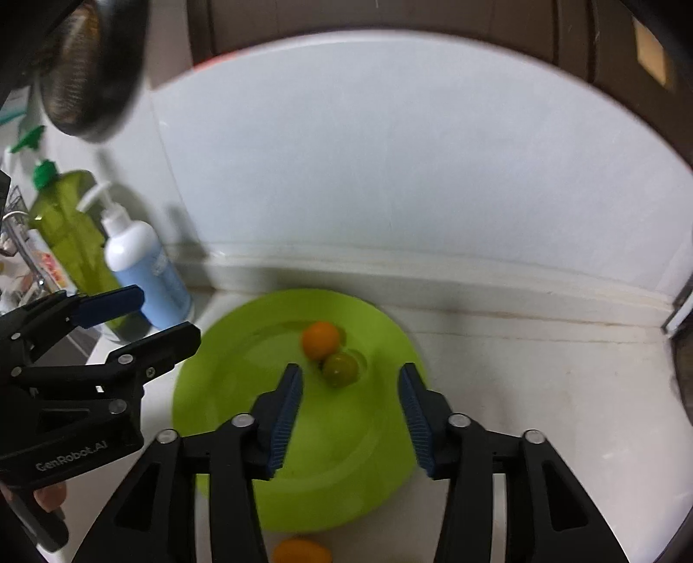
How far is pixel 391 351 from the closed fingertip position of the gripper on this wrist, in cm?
10.0

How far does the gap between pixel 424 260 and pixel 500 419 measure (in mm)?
162

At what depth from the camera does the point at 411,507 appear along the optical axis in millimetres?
148

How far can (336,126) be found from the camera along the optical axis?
0.167 m

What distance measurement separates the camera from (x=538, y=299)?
0.234 metres

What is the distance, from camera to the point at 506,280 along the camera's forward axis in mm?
232

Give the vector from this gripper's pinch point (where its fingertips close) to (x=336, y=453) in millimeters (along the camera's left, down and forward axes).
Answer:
(11, 81, 47)

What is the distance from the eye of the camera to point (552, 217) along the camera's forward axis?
18.0 cm

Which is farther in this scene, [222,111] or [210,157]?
[210,157]

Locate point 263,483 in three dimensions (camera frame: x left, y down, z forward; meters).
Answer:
(0.065, 0.139, 0.157)

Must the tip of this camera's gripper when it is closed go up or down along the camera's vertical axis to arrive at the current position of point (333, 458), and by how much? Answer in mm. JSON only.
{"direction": "down", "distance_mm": 84}

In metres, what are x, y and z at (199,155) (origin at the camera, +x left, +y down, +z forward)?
(0.139, -0.131, 0.192)

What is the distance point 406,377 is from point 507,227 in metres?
0.178

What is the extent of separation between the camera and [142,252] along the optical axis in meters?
0.191

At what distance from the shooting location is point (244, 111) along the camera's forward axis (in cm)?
16.1

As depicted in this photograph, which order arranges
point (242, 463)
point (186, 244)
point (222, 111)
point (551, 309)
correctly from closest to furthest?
point (242, 463)
point (222, 111)
point (551, 309)
point (186, 244)

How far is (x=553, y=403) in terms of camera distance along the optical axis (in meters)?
0.186

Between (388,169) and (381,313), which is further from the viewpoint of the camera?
(381,313)

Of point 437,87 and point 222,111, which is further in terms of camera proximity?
point 222,111

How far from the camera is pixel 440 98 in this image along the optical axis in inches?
5.41

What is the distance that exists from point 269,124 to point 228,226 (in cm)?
12.2

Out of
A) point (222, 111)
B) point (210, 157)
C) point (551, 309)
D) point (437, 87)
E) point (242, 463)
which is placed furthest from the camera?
point (551, 309)

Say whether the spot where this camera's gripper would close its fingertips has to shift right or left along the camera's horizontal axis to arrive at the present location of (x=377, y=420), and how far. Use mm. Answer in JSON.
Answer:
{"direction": "right", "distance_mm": 20}

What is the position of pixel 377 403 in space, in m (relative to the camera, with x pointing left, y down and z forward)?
(-0.022, 0.084, 0.198)

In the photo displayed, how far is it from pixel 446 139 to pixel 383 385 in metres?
0.195

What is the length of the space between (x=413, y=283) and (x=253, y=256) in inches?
6.72

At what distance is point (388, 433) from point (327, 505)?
70 mm
